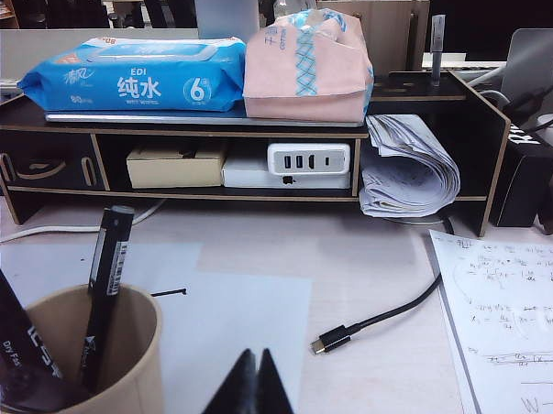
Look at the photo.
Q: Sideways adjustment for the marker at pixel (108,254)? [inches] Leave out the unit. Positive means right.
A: -3.3
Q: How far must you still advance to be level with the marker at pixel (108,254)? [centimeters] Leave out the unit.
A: 9.3
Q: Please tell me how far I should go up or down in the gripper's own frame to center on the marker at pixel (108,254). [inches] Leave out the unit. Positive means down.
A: 2.0
